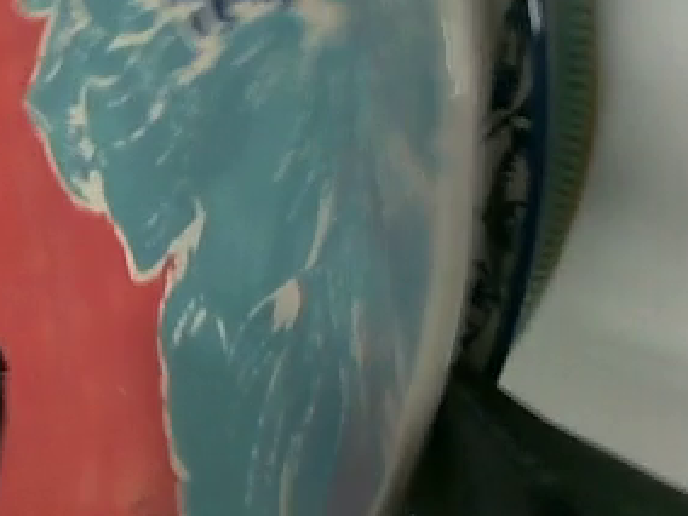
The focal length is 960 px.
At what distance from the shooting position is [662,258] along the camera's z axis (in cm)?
18.2

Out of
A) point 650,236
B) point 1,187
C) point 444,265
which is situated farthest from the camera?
point 1,187

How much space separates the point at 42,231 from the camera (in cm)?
23.2

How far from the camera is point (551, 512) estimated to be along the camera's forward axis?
0.087 m

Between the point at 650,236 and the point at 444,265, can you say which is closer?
the point at 444,265

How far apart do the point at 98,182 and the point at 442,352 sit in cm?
11.5

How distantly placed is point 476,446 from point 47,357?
0.153 m

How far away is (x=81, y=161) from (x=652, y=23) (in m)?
0.125

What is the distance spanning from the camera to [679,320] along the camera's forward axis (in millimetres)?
183

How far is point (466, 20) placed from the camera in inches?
4.82

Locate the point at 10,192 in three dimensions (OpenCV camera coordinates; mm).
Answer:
(-86, -17, 239)

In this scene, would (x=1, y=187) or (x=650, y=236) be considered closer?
(x=650, y=236)

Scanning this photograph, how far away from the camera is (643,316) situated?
0.187 m

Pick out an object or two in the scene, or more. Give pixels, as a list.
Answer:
- red plate [182, 134]
- blue-rimmed plate [502, 134]

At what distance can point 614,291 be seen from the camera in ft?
0.620

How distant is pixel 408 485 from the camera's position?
137 millimetres

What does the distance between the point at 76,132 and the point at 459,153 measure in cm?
12.1

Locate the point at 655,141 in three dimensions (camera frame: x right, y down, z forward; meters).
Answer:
(0.055, -0.021, 0.178)
